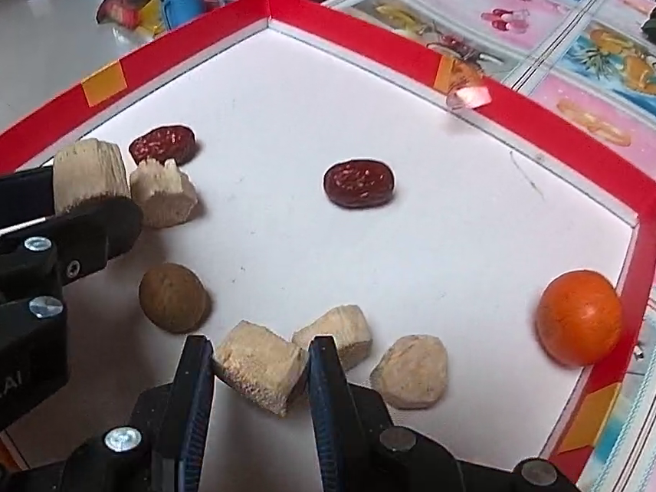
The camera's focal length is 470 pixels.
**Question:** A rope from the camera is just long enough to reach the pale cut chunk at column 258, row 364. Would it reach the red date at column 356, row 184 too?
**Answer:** no

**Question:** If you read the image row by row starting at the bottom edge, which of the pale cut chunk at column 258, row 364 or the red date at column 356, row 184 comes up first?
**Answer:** the pale cut chunk

